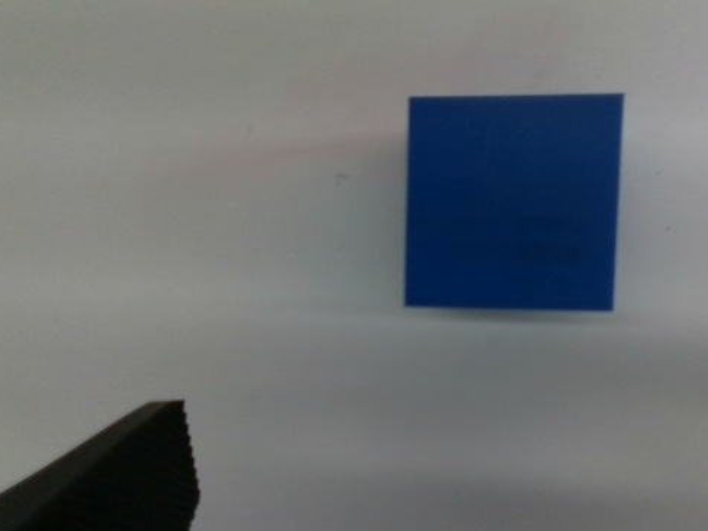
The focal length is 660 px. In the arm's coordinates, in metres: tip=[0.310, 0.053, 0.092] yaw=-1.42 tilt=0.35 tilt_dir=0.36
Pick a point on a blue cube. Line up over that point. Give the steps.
Blue cube: at (514, 170)
Spot straight below the gripper: (480, 367)
Gap right in the image ≈ 0.009 m
Gap up in the image ≈ 0.054 m
Image right, in the arm's axes = (cos(yaw), sin(yaw)) = (cos(-1.42), sin(-1.42)) = (0.150, -0.989)
Image up, in the arm's axes = (-sin(yaw), cos(yaw)) = (0.989, 0.150)
Move = gap right × image right + gap up × image up = 0.009 × (0.150, -0.989) + 0.054 × (0.989, 0.150) = (0.055, -0.001) m
Goal = tip + move = (0.310, 0.053) + (0.055, -0.001) = (0.365, 0.052) m
Length of the move = √(0.055² + (-0.001)²) = 0.055 m
Lined up to begin with (within 0.02 m)? 0.055 ≥ 0.02, so no
